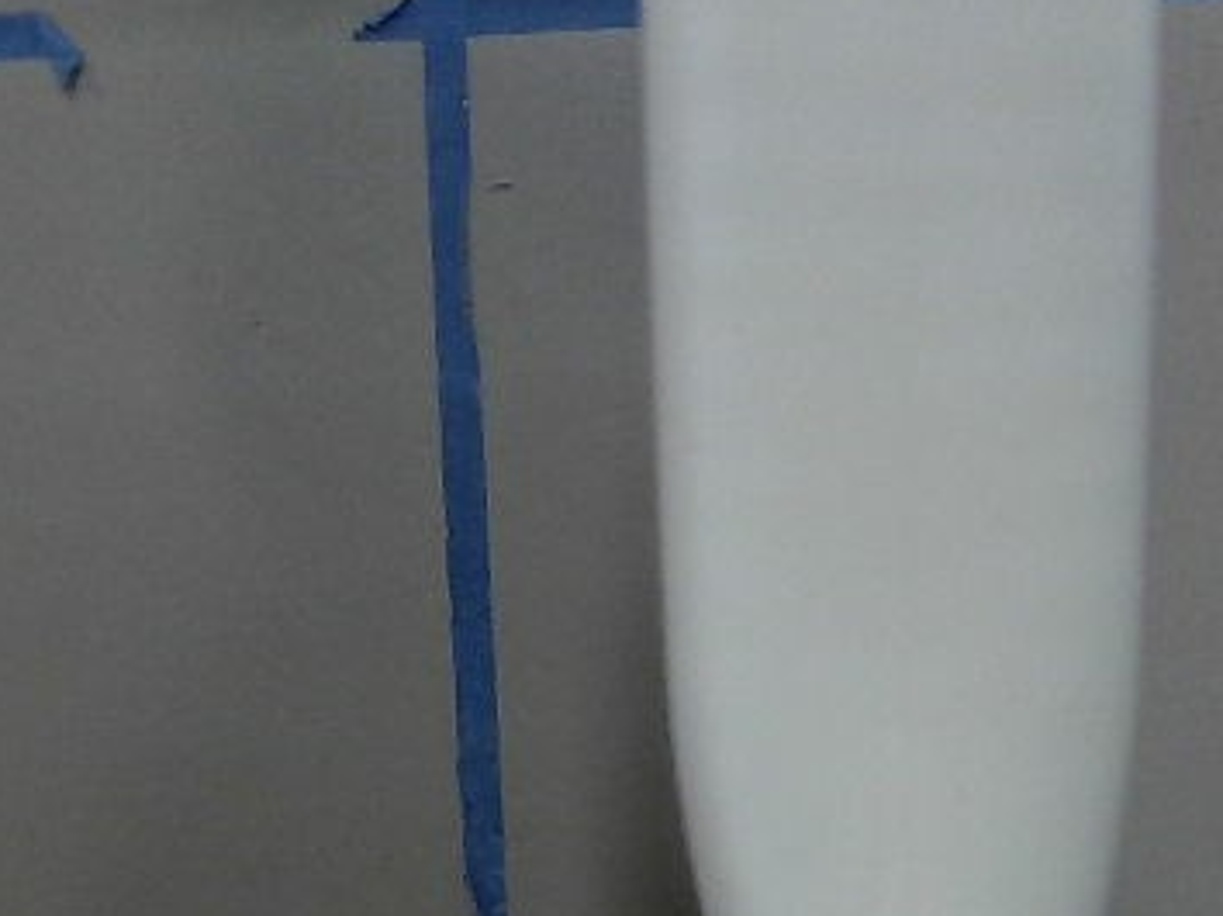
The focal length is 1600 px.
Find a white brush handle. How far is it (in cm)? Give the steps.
Location: (896, 43)
Edge pixels: (671, 680), (1131, 680)
Size in pixels = 1131 - 671 = 460 px
Actual size ~ 4.0 cm
Distance = focal length * actual size / size in pixels = 1600 * 4.0 / 460 = 13.9 cm
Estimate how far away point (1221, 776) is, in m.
0.367
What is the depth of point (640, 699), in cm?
36.7
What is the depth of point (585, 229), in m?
0.356
